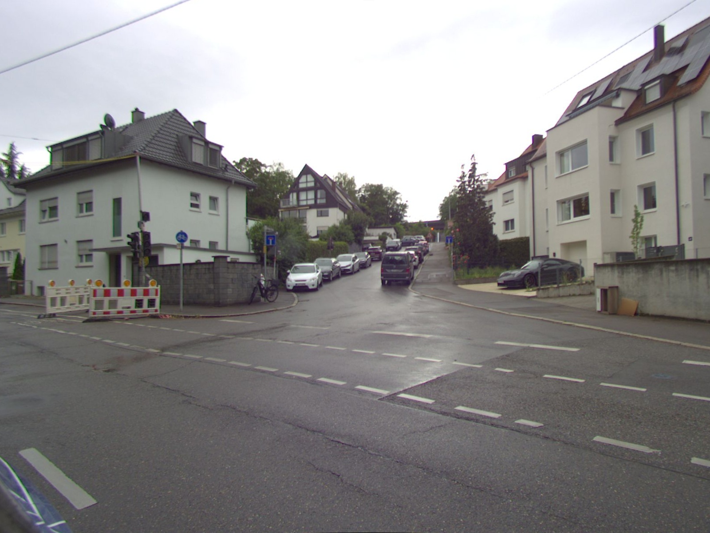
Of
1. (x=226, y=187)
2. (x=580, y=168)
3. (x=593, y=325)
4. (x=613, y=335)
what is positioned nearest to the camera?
(x=613, y=335)

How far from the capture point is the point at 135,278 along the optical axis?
2091cm

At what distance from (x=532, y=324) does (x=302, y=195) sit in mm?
62700

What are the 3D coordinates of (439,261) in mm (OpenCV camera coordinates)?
(8802, -497, 45737)

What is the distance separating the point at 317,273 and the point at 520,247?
56.3ft

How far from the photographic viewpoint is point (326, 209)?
6889 cm

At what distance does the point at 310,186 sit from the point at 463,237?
4296cm

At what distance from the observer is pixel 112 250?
79.3 ft

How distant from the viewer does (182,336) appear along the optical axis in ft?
36.2

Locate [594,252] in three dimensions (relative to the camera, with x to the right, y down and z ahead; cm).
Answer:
(1367, -77, 2478)

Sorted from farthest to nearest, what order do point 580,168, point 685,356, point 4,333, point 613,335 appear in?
point 580,168
point 4,333
point 613,335
point 685,356

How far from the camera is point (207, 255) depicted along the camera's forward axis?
24407 millimetres

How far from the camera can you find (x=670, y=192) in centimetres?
2173

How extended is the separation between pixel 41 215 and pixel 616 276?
33.8m

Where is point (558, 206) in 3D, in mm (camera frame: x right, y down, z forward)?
(13074, -3726, 27850)

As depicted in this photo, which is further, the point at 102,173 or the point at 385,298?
the point at 102,173

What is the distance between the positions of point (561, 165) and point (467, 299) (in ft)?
48.7

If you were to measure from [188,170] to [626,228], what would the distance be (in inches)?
1009

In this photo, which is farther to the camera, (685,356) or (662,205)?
(662,205)

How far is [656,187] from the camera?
83.1 ft

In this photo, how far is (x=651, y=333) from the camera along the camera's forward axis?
861 centimetres

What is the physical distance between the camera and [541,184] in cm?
3160

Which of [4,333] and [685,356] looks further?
[4,333]
